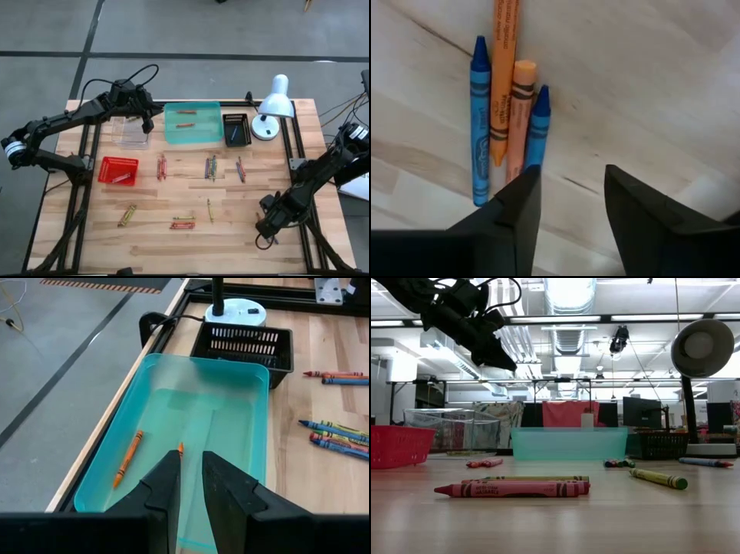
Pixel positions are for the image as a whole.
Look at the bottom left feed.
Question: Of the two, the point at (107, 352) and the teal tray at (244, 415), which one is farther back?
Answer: point at (107, 352)

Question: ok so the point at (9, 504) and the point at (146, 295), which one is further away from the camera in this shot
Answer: point at (146, 295)

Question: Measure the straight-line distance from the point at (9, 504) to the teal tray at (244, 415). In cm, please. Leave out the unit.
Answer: 128.8

